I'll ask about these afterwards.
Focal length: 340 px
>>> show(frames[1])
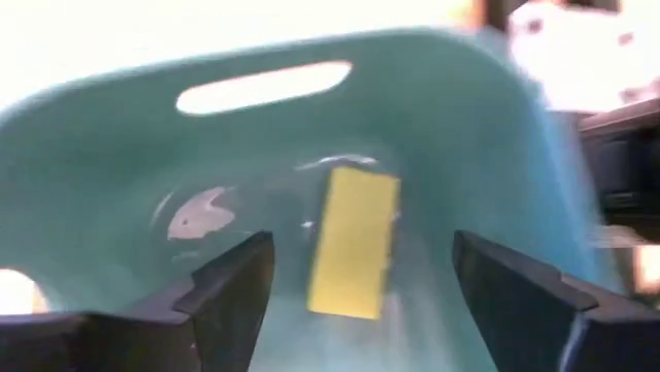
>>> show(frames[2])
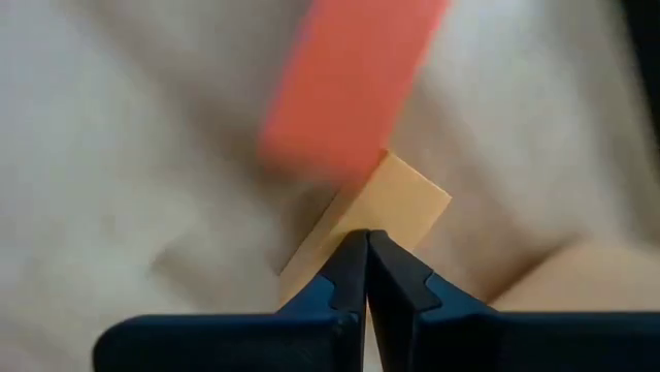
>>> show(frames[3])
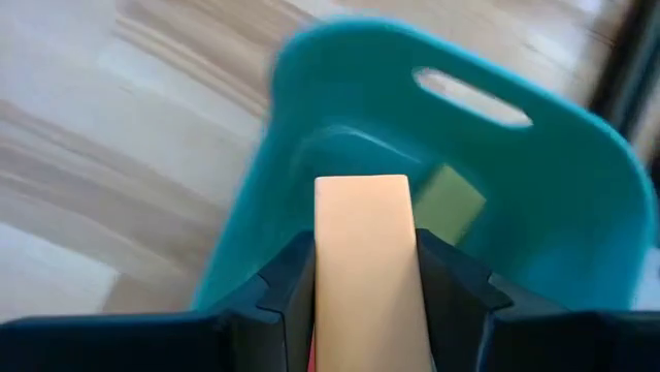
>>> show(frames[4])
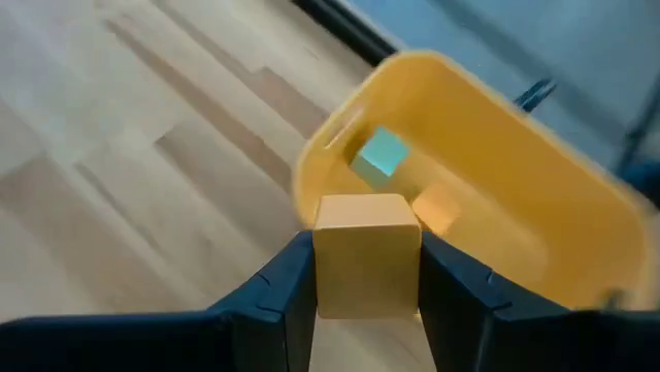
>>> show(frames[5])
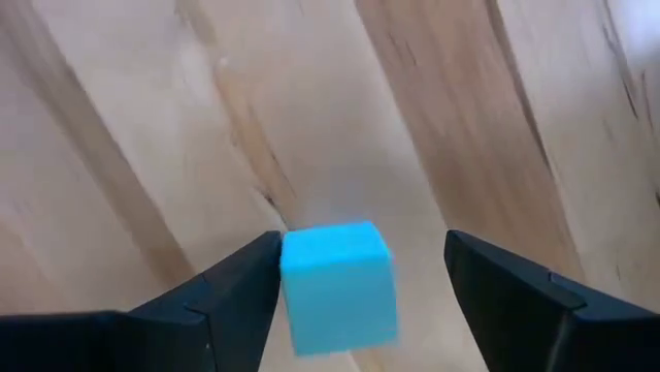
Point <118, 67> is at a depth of ten centimetres.
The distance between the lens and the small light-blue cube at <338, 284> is nine centimetres.
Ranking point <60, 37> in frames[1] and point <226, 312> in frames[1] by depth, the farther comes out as point <60, 37> in frames[1].
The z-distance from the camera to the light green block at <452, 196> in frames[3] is eighteen centimetres.
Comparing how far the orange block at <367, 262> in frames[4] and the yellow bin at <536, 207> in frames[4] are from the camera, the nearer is the orange block.
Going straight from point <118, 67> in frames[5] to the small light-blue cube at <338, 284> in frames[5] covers nine centimetres.
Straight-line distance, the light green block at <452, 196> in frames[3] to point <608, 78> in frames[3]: thirteen centimetres.
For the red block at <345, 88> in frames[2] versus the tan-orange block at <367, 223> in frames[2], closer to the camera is the red block.
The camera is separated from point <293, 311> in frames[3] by seven centimetres.
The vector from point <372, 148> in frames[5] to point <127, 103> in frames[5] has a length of eight centimetres.
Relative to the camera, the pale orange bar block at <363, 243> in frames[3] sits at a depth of ten centimetres.
